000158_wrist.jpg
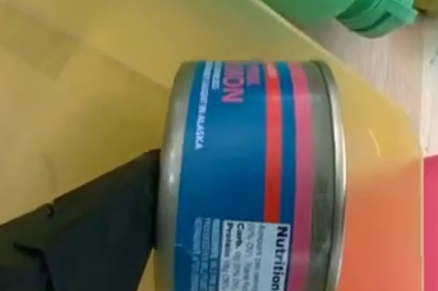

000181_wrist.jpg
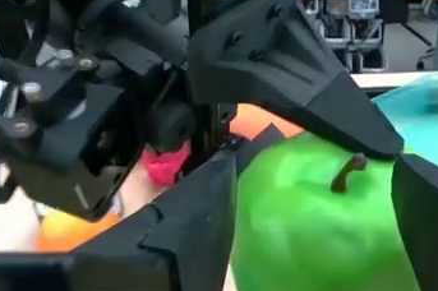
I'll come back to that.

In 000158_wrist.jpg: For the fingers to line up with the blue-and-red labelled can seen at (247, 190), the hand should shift 1.6 cm to the left.
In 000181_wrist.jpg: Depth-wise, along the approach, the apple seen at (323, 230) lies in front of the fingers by 0.6 cm.
